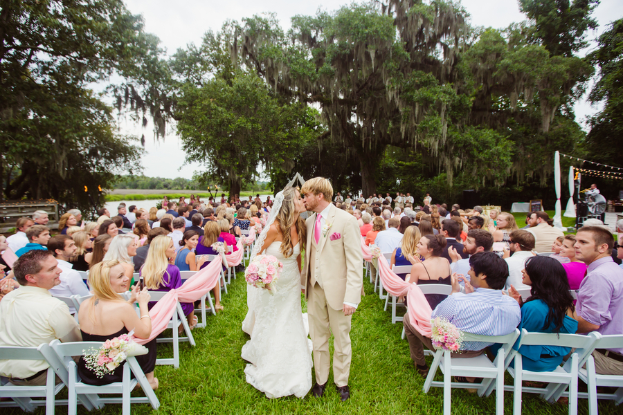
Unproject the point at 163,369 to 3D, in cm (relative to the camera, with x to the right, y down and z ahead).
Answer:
(-152, 166, 313)

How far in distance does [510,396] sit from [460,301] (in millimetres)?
1189

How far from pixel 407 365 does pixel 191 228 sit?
3960 millimetres

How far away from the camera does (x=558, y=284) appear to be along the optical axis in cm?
219

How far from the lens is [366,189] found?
62.2ft

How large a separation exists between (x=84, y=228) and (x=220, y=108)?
9077 millimetres

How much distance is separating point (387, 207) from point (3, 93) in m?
13.6

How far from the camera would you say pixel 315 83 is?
15047 mm

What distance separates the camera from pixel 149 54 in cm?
1449

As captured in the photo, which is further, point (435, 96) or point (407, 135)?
point (407, 135)

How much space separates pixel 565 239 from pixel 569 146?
57.3 feet

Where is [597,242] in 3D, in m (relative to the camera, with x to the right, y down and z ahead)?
(2.37, 0.29, 2.53)

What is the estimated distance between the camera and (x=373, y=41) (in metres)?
13.4

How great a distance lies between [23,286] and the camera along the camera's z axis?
2.26 metres

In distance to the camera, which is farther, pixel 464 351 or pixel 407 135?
pixel 407 135

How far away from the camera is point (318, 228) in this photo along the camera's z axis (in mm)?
2617

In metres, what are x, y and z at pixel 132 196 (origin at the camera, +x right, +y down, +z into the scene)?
(-18.09, -1.15, 30.88)

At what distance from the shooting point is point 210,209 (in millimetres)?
5730

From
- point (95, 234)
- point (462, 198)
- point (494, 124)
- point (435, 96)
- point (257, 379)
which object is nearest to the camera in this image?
point (257, 379)

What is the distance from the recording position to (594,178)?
65.3ft

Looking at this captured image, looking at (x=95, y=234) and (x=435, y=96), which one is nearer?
(x=95, y=234)

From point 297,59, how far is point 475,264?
14.3 meters

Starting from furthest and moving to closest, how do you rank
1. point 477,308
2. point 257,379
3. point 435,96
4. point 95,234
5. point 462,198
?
point 462,198 → point 435,96 → point 95,234 → point 257,379 → point 477,308
